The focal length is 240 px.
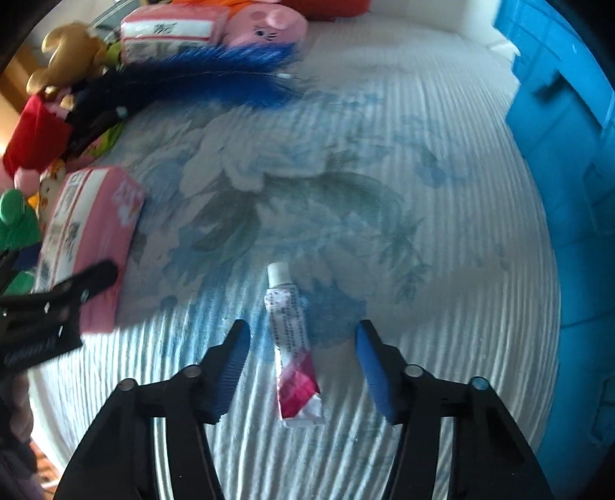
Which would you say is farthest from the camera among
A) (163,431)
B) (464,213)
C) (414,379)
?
(464,213)

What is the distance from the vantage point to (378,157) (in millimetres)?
163

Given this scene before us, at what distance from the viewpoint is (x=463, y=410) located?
5.6 cm

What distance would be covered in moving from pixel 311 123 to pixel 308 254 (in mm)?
117

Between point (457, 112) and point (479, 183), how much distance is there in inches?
3.77

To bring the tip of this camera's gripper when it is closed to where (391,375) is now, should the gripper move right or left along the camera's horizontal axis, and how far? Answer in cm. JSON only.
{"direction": "right", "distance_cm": 3.2}

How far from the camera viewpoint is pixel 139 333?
140 millimetres

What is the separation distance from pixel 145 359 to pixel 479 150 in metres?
0.34

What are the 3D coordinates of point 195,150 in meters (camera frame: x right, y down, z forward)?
(-0.098, -0.103, 0.182)

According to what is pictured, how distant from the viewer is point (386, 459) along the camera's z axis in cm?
10.8

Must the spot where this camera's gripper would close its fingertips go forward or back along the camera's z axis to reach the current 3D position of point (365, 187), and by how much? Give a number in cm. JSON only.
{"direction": "forward", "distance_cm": 2.9}

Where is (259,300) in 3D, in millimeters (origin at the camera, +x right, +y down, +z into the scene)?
(-27, 22, 142)

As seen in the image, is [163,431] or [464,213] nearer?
[163,431]

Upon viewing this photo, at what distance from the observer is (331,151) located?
16.8cm

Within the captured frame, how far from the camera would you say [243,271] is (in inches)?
5.84

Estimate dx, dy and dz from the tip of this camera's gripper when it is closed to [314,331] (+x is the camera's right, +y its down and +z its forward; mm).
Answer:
(5, 3, 7)

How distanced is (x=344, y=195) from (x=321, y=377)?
0.389 ft

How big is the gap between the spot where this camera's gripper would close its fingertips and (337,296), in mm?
28

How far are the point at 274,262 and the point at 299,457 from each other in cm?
13.0

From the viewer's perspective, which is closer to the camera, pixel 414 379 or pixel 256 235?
pixel 414 379

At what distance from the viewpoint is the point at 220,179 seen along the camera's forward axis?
0.556 feet

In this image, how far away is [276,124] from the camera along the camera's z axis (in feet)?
0.59

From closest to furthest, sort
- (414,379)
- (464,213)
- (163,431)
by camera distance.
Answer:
(414,379)
(163,431)
(464,213)

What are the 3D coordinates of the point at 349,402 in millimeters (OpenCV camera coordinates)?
(28, 82, 123)

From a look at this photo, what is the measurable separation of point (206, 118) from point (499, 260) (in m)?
0.29

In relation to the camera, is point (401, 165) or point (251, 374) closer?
point (251, 374)

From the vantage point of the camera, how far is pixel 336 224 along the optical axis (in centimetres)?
15.2
